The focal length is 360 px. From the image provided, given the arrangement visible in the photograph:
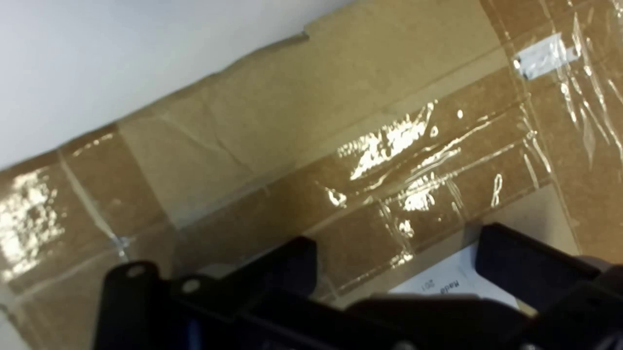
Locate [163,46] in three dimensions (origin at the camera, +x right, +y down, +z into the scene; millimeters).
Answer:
(-56, -48, 133)

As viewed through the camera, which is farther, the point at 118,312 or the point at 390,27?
the point at 390,27

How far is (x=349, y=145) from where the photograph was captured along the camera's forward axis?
5.66 inches

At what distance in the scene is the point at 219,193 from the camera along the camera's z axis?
0.140 metres

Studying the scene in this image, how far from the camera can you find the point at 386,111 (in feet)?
0.473

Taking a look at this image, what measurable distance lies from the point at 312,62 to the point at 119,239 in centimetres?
10.1

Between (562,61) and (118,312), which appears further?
(562,61)

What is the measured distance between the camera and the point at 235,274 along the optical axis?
0.112 meters

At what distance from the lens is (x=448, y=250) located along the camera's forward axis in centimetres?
15.3

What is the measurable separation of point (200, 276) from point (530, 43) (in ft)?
0.512

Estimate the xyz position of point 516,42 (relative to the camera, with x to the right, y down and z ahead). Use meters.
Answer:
(0.084, -0.056, 0.148)

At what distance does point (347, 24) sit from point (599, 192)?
0.441 feet

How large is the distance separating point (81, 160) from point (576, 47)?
0.204m

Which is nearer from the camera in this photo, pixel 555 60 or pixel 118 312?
pixel 118 312

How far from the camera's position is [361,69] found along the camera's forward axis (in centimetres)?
14.2

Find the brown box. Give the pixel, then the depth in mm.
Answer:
[331, 146], 143 mm

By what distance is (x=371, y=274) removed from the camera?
15.0 centimetres

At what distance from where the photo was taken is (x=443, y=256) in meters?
0.153
